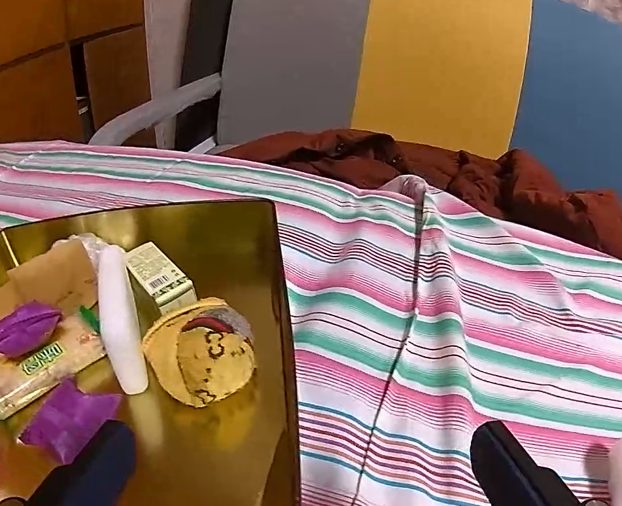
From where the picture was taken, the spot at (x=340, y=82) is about 92 centimeters away.
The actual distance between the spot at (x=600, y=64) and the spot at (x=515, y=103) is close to 26 centimeters.
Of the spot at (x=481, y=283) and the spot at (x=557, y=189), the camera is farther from the spot at (x=557, y=189).
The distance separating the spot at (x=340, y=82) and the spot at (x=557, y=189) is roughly 55 centimeters.
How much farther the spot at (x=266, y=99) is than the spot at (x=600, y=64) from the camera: 31 centimeters.
